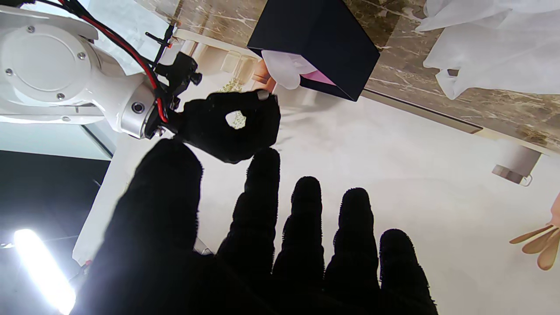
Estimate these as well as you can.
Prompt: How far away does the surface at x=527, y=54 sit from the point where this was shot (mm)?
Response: 185 mm

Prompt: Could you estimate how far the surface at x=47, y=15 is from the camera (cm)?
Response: 22.7 cm

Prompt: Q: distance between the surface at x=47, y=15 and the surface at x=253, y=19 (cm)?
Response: 30.5 cm

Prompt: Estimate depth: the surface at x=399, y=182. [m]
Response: 0.545 m

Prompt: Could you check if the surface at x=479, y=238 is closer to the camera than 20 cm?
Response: no

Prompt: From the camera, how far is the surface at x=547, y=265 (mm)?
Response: 398 mm

